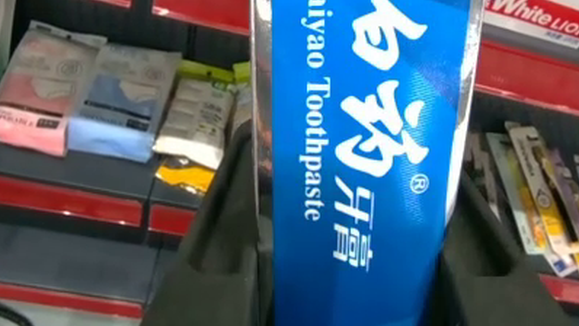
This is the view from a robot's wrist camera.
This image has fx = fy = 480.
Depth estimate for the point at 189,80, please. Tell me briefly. Somewhere near 0.777 m.
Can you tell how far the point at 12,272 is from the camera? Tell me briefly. Its depth is about 0.955 m.
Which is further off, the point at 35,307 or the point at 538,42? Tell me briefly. The point at 35,307, I'd say.
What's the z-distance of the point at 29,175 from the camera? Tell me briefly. The point at 29,175 sits about 0.666 m away.
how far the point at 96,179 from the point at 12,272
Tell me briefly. Around 0.433 m, point to point.
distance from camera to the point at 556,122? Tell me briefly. It's 0.896 m away.
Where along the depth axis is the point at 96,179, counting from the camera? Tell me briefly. The camera is 0.685 m from the point at 96,179.
